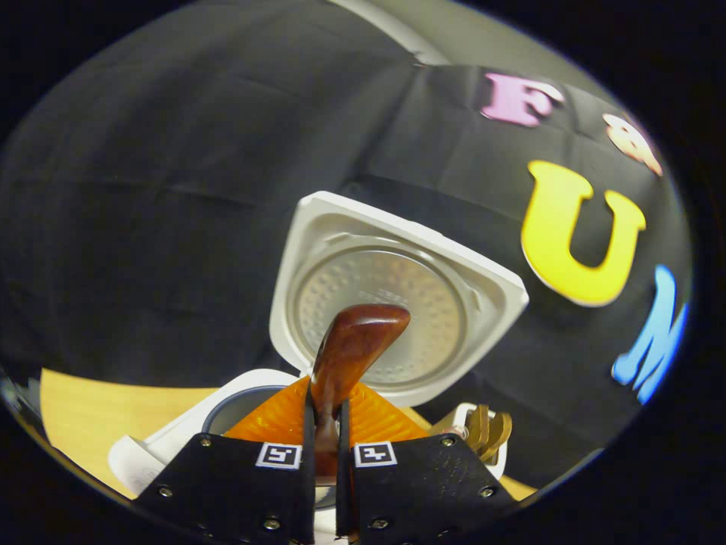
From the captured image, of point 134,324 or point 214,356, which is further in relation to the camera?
point 214,356

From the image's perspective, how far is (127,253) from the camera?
1.792ft

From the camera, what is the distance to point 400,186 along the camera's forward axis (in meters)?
0.618

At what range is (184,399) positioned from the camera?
37.3 centimetres

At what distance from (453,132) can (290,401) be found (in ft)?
2.481

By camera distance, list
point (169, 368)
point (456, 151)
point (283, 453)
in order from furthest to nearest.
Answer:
point (169, 368) → point (456, 151) → point (283, 453)

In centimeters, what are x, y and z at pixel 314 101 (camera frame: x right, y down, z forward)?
(-14.7, -72.6, 68.1)

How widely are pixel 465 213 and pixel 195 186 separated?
851 millimetres

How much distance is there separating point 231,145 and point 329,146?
35.0 centimetres

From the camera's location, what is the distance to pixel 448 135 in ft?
1.838

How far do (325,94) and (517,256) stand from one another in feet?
2.869

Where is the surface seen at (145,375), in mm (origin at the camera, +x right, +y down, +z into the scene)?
(-978, 550, 677)

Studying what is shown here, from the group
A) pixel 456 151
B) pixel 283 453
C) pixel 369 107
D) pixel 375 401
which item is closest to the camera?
pixel 283 453

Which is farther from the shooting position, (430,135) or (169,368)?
(169,368)

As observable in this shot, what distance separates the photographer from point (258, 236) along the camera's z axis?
0.780m

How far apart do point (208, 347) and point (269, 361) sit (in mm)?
364

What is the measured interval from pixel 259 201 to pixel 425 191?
0.564 m

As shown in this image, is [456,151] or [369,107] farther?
[369,107]

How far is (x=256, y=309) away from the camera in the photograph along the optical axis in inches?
29.66

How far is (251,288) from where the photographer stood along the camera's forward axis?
0.769 meters

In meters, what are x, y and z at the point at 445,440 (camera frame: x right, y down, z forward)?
(0.035, 0.071, 0.067)

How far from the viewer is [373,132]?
66.8 cm

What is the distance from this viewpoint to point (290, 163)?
2.484 ft
